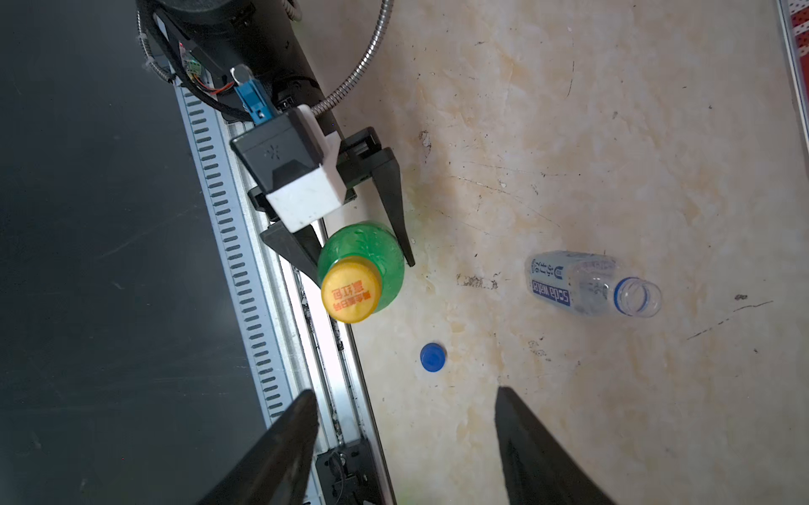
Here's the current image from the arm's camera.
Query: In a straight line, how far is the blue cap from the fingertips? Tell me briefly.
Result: 28.9 cm away.
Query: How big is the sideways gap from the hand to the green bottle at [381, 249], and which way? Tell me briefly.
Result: About 2.0 cm left.
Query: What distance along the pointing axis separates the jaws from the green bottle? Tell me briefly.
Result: Roughly 12.0 cm ahead of the tips.
